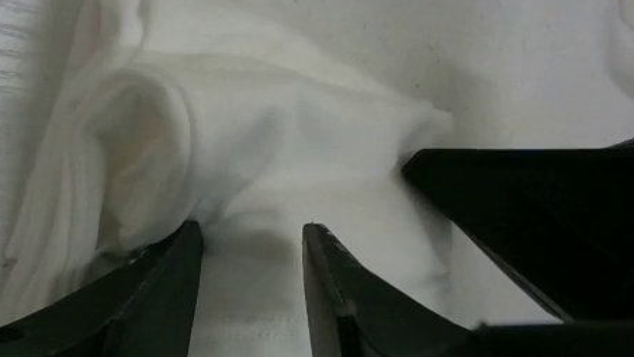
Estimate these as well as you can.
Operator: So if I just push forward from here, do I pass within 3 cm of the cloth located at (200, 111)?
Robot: No
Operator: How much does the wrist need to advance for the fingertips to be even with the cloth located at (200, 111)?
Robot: 0.008 m in the pointing direction.
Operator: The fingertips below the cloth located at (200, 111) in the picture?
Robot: Yes.
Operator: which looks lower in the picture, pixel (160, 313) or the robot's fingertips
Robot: In the picture, pixel (160, 313) appears lower than the robot's fingertips.
